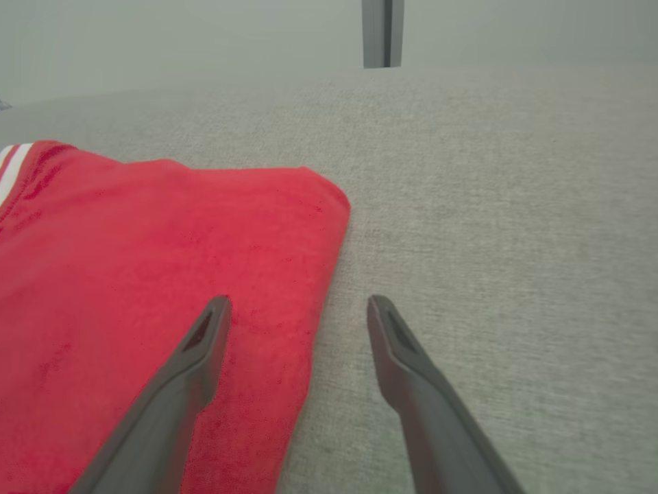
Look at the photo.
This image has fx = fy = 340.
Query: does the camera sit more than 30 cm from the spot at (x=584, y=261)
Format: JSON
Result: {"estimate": false}
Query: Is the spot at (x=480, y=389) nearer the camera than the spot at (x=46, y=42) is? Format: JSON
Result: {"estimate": true}
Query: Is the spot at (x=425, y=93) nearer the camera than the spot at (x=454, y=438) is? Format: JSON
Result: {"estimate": false}
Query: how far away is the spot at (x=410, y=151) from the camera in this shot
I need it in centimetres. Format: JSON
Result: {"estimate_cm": 20.4}
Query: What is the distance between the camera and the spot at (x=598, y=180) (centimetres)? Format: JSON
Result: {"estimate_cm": 17.6}
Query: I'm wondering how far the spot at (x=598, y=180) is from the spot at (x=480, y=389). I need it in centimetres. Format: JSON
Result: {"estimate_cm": 12.8}
